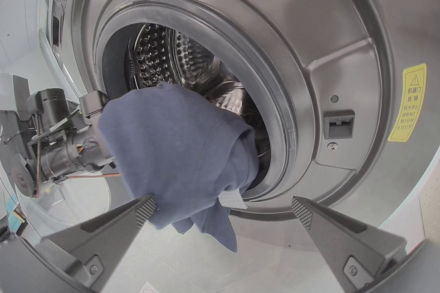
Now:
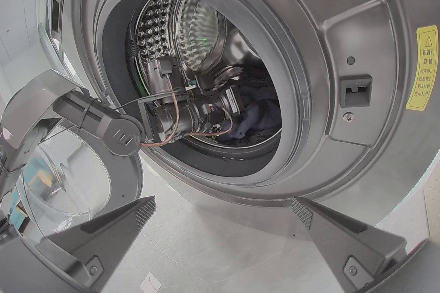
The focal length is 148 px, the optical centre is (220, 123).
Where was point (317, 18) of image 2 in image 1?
[303, 59]
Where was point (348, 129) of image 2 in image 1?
[333, 156]
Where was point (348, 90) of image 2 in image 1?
[332, 123]
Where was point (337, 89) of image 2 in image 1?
[322, 123]
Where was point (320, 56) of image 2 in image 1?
[305, 93]
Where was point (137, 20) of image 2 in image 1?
[135, 41]
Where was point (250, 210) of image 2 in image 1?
[245, 222]
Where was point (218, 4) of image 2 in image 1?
[209, 45]
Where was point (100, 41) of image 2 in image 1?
[100, 62]
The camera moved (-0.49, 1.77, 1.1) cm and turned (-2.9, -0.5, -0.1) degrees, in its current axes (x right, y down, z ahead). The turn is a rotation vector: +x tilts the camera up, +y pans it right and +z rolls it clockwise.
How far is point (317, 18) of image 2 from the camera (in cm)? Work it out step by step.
Same point in image 1: (303, 59)
Lens distortion: too large to triangulate
Estimated depth ~ 6.3 cm
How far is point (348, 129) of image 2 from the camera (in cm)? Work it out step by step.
Same point in image 1: (333, 156)
Lens distortion: too large to triangulate
Estimated depth ~ 9.2 cm
